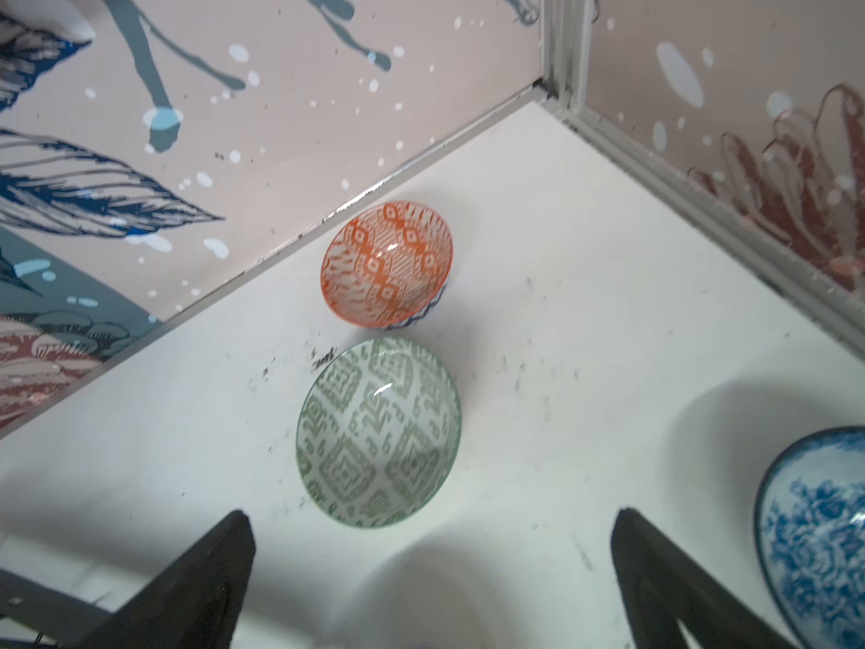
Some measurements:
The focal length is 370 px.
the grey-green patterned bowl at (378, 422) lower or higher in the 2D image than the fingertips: Higher.
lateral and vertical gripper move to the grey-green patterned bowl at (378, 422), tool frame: Left: 41 millimeters; down: 116 millimeters.
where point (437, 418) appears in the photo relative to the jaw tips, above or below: Above.
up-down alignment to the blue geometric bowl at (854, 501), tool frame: Down: 81 millimeters.
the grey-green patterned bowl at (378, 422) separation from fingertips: 209 millimeters.
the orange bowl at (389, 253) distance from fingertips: 285 millimeters.
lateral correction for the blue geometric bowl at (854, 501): Right.
